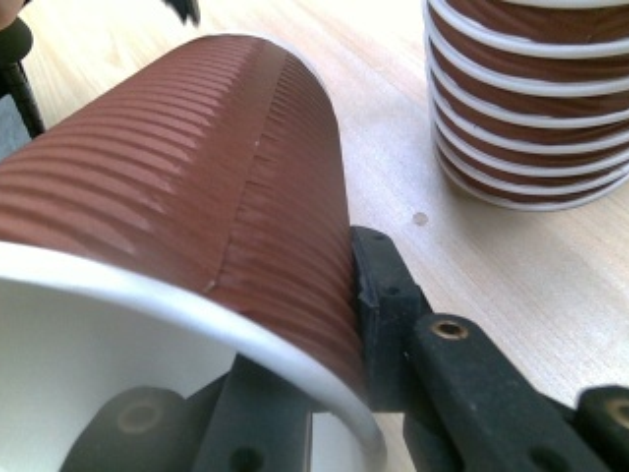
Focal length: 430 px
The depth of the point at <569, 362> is 15.7 centimeters.
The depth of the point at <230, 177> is 7.6 centimeters.
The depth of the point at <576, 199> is 17.4 centimeters.
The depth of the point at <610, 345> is 15.6 centimeters.
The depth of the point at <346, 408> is 6.7 centimeters.
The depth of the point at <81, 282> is 5.1 centimeters.
